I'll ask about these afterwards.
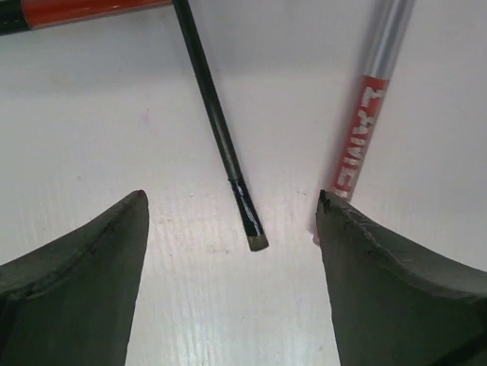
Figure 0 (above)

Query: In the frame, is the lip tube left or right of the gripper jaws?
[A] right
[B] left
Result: B
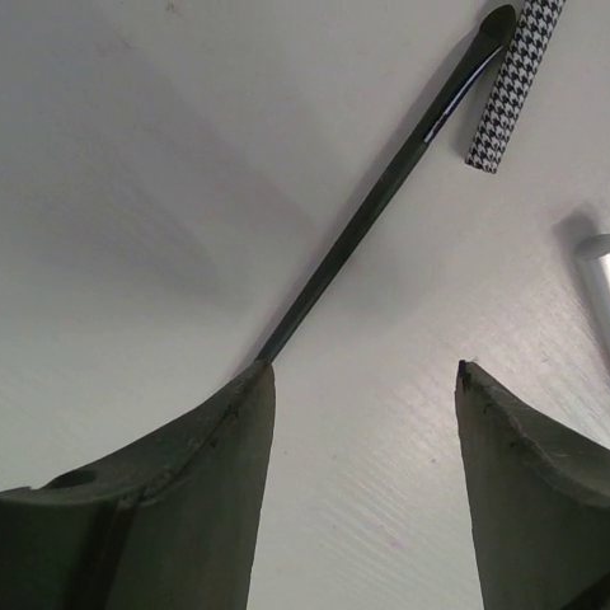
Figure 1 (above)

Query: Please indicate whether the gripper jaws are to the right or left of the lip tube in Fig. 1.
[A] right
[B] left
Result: B
